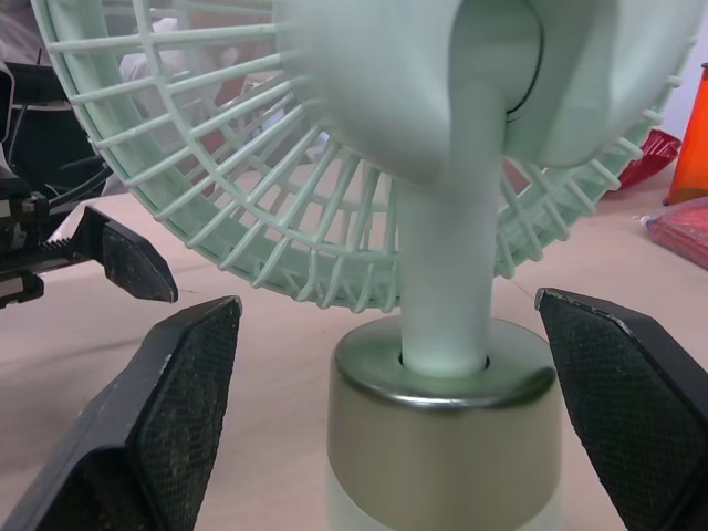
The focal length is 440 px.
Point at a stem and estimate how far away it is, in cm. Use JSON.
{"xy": [448, 218], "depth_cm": 8.2}
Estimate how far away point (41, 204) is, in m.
0.198
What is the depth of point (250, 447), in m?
0.173
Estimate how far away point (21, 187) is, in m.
0.193
